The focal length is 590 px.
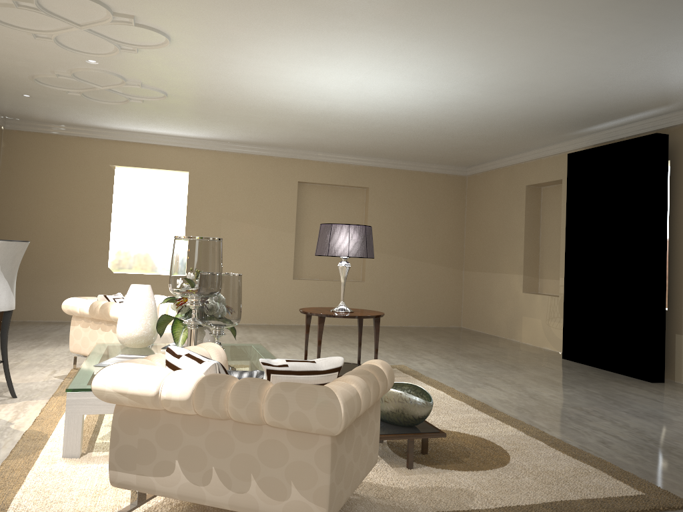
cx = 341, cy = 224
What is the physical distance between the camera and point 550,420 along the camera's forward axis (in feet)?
11.8

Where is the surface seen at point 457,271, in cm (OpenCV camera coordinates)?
(172, 69, 870)

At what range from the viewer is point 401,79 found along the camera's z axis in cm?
470

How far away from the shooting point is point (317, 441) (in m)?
1.69

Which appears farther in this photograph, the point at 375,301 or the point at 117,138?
the point at 375,301

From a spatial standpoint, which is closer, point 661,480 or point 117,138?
point 661,480

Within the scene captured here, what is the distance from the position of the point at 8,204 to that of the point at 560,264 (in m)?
6.45

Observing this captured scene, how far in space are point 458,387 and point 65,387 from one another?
274 centimetres

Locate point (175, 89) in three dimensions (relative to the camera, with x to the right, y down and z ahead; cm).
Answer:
(-150, -122, 531)

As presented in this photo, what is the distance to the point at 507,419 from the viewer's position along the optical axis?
354 cm

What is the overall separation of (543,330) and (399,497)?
5.04m

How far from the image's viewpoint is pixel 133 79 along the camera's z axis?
507 cm

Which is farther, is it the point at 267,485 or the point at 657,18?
the point at 657,18

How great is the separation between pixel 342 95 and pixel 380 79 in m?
0.60

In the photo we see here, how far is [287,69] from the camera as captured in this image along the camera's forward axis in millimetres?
4599

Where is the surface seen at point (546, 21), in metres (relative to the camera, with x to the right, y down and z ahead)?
(1.20, -1.19, 3.46)

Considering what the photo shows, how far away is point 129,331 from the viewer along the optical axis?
11.7ft

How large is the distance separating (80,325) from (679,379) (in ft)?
15.9

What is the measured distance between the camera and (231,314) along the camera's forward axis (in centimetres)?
302

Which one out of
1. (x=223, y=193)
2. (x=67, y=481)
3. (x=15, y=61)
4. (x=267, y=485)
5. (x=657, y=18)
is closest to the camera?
(x=267, y=485)

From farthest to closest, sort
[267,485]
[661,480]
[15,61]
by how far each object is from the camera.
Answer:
[15,61] > [661,480] > [267,485]

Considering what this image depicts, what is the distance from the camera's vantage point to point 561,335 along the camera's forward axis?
655cm

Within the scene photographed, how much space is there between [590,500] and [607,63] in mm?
2950
